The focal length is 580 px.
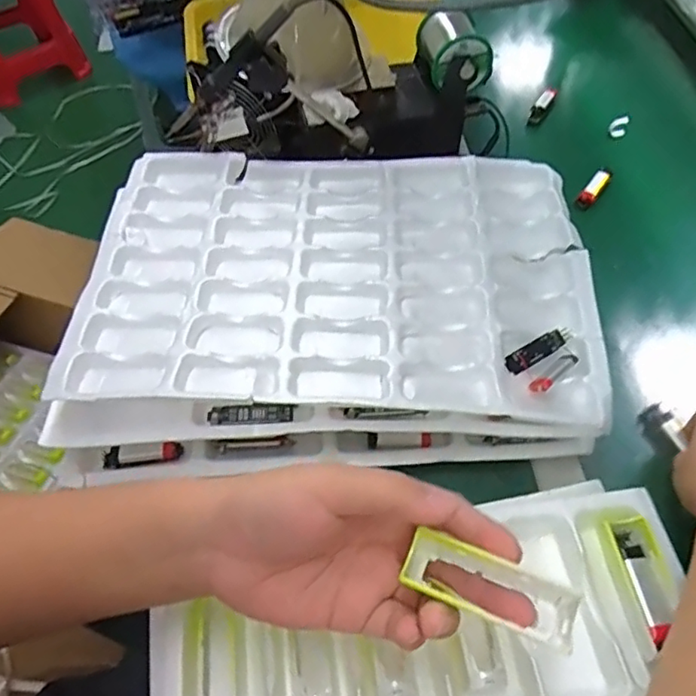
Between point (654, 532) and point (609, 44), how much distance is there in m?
0.963

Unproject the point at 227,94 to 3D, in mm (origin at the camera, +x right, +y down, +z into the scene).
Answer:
(-124, -261, 601)

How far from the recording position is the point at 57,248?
1276mm

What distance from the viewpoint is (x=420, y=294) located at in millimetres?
531

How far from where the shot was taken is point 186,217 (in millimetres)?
604

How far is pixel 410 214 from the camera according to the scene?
592 mm

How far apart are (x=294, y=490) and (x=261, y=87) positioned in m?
0.459

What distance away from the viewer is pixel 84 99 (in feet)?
8.201

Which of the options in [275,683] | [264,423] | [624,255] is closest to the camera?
[275,683]

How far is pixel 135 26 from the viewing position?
0.969 meters

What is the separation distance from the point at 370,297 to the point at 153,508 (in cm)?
29.8

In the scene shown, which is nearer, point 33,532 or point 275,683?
point 33,532

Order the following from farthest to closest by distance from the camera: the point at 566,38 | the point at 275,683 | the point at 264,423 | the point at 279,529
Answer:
the point at 566,38 → the point at 264,423 → the point at 275,683 → the point at 279,529

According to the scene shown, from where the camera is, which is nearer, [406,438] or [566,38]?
[406,438]

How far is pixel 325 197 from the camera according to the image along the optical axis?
0.622m

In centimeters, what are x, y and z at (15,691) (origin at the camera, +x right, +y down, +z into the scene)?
(-39.9, 41.3, 70.2)

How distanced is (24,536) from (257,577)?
0.124 m

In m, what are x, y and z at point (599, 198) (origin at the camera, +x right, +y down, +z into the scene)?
(0.299, -0.178, 0.697)

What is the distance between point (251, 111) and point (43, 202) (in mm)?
1736

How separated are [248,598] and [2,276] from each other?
3.988ft

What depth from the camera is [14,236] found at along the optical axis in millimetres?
1215

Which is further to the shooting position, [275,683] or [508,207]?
[508,207]

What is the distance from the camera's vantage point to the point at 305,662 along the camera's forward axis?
0.338 metres
